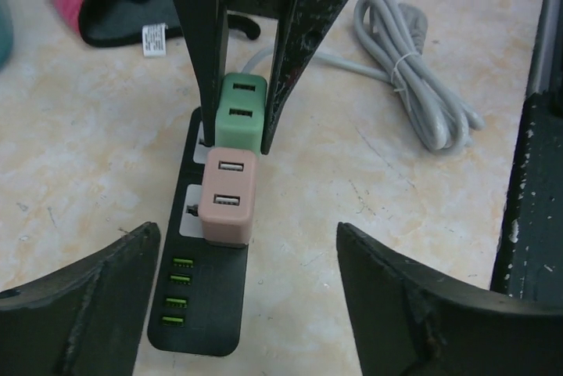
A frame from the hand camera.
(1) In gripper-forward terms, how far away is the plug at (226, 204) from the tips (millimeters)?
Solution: 14 millimeters.
